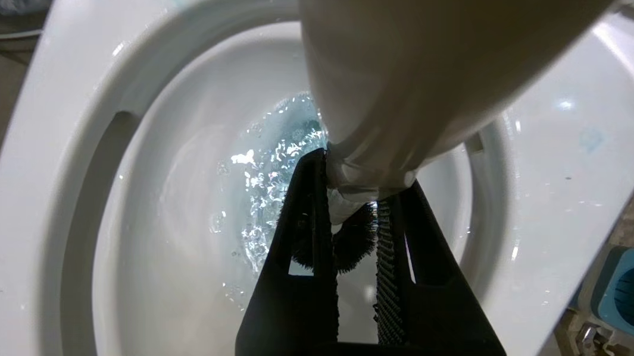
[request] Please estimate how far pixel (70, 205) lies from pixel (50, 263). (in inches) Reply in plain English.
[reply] Straight line: 1.5 inches.
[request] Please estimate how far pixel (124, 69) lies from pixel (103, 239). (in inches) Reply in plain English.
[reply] Straight line: 5.2 inches.
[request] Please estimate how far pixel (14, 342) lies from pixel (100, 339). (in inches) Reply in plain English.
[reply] Straight line: 2.6 inches.
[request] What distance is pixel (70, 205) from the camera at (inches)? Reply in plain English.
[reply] 9.9 inches, roughly.
